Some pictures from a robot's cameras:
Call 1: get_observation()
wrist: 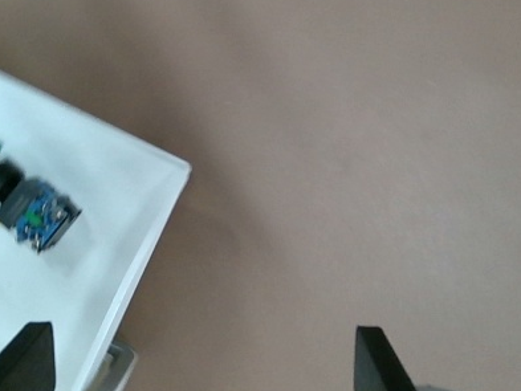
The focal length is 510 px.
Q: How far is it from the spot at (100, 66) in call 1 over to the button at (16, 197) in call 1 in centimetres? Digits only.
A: 14.6
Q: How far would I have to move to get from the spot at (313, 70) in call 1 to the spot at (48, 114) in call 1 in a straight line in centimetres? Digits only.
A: 20.7
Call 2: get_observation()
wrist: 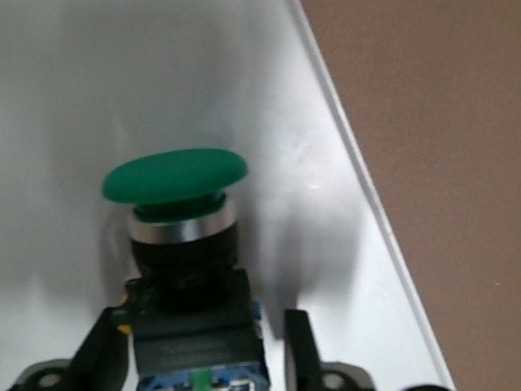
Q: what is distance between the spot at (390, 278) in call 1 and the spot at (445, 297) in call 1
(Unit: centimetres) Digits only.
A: 4.7
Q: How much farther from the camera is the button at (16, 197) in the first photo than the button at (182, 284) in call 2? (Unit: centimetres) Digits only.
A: 18.8
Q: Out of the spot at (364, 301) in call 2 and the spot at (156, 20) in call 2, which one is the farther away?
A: spot at (364, 301) in call 2
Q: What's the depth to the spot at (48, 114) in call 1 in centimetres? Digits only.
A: 35.0
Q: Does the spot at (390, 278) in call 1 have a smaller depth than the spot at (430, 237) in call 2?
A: no
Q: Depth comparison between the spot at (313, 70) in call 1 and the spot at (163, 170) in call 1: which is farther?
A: spot at (313, 70) in call 1
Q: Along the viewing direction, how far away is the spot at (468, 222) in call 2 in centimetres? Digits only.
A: 24.3
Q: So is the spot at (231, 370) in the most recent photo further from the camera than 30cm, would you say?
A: no
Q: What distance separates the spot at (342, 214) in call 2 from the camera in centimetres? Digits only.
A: 16.4
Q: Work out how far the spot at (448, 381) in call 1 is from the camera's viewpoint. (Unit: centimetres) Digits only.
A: 43.6
